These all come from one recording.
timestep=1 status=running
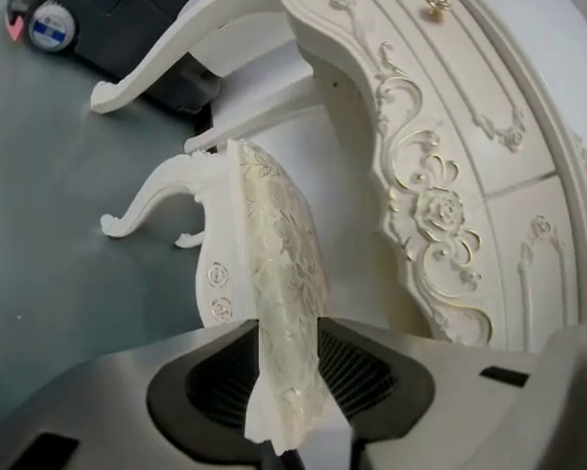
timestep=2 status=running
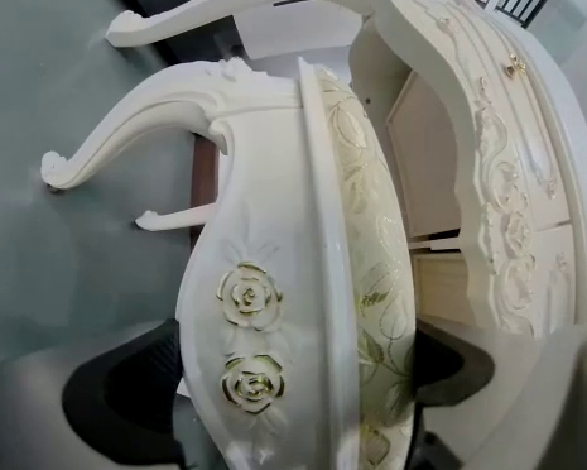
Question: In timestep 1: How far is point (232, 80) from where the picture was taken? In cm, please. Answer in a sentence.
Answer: Seen from the camera, point (232, 80) lies at a depth of 64.3 cm.

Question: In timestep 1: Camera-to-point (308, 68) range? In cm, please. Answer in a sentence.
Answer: Point (308, 68) lies at roughly 54.6 cm from the camera.

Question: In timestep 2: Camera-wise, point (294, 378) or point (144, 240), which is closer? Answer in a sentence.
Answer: In the comparison between point (294, 378) and point (144, 240), the closer to the camera is point (294, 378).

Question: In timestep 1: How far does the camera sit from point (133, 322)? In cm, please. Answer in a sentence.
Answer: The camera sees point (133, 322) at a depth of 34.5 cm.

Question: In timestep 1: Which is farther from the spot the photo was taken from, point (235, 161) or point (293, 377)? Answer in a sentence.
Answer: Of point (235, 161) and point (293, 377), the more distant from the viewpoint is point (235, 161).

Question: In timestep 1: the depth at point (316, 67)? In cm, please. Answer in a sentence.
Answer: Point (316, 67) is at a depth of 40.9 cm.

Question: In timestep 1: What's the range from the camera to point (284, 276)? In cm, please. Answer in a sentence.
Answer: From the lens, point (284, 276) is about 18.1 cm away.

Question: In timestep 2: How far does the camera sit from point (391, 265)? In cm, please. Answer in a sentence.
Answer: The picture puts point (391, 265) at a depth of 8.3 cm.

